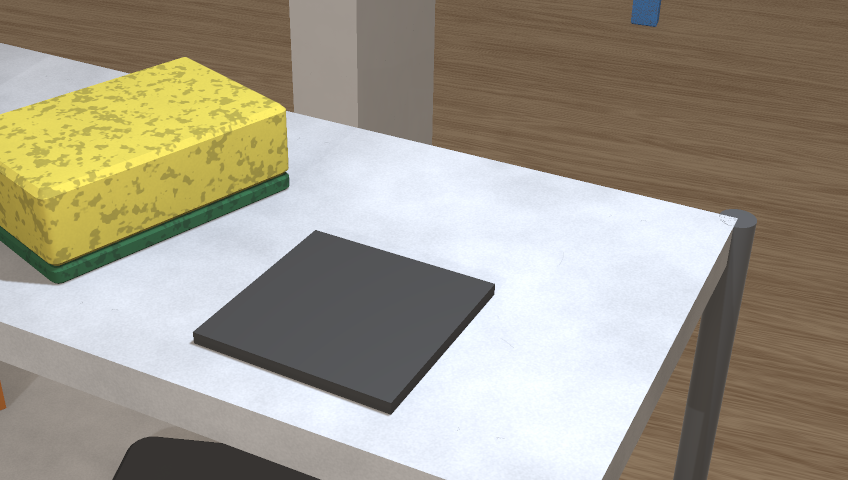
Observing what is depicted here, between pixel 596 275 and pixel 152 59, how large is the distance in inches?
117.75

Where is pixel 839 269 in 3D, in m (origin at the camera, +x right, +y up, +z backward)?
(0.842, -0.060, -2.351)

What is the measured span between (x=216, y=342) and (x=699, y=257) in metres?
0.162

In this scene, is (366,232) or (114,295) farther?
(366,232)

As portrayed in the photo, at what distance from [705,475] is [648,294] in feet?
0.434

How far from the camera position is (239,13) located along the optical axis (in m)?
3.523

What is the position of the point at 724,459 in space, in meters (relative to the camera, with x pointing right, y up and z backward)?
(0.483, -0.352, -1.863)

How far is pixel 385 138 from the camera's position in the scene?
0.458 m

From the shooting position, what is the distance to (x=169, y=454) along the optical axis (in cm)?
49.3

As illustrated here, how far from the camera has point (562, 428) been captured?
0.312 metres

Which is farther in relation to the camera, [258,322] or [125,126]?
[125,126]

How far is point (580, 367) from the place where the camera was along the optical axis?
335 millimetres

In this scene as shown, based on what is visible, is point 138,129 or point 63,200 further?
point 138,129

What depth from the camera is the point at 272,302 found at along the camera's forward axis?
1.158 feet

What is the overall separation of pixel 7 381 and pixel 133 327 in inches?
9.03

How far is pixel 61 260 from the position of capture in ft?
1.189

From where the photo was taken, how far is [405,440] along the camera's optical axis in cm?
30.7

